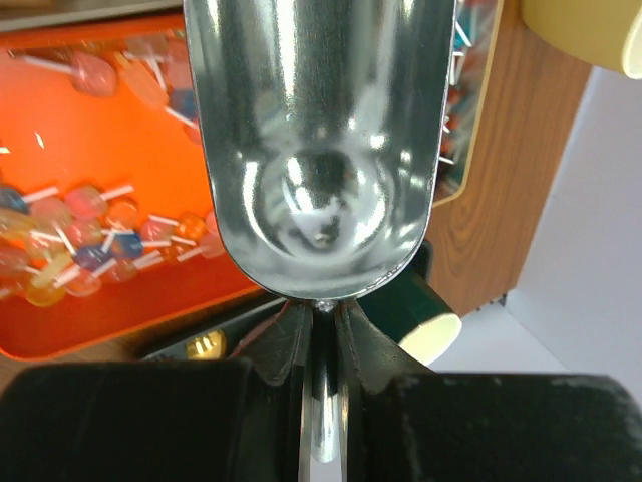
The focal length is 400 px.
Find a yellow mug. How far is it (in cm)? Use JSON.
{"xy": [598, 32], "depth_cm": 27.4}
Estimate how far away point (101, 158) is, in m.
0.245
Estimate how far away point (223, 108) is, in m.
0.092
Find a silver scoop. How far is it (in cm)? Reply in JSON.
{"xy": [322, 92], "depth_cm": 9.2}
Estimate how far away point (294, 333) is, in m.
0.097
